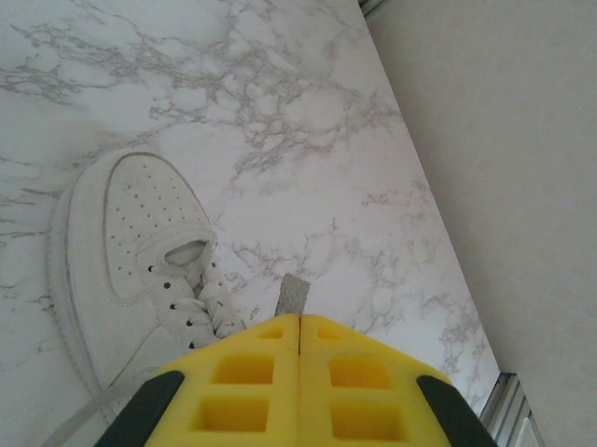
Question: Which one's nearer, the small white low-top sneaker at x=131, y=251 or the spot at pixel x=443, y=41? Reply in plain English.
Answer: The closer one is the small white low-top sneaker at x=131, y=251.

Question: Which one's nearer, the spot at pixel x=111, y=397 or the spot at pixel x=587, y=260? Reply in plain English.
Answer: The closer one is the spot at pixel x=111, y=397.

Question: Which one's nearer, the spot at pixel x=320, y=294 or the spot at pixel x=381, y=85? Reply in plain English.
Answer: The closer one is the spot at pixel x=320, y=294.

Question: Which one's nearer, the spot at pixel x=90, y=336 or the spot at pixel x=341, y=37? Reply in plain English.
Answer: The closer one is the spot at pixel x=90, y=336.

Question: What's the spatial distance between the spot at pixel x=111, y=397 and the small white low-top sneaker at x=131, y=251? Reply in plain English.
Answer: 0.083 metres

